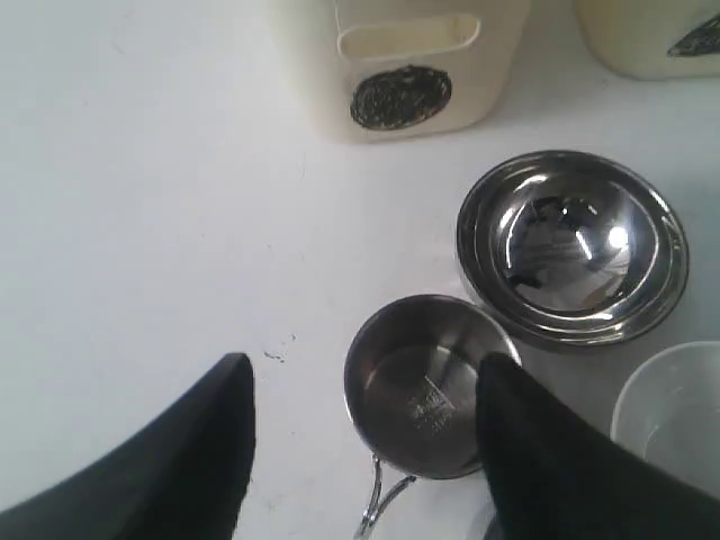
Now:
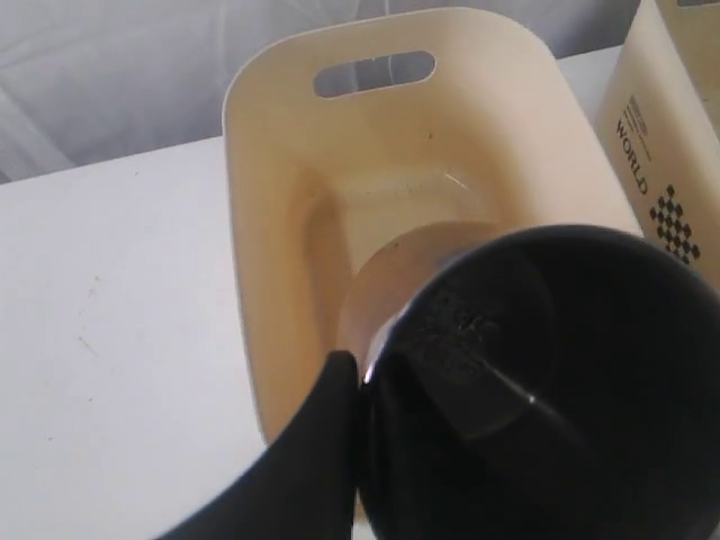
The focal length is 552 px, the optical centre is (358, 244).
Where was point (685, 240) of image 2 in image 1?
out of view
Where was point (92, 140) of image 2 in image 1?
out of view
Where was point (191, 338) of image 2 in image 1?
[200, 47]
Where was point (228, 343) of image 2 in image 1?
[230, 51]
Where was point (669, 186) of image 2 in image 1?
out of view
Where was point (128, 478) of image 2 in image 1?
[143, 131]
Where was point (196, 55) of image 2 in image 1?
out of view
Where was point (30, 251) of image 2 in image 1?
out of view
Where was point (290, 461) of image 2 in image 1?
on the gripper
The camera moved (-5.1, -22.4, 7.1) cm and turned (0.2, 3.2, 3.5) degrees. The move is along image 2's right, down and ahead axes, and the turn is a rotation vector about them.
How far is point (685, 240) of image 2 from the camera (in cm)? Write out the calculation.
Same point in image 1: out of view, so can't triangulate
Depth: about 31.3 cm
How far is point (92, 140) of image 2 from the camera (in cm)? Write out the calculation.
Same point in image 1: out of view, so can't triangulate
Depth: about 51.8 cm
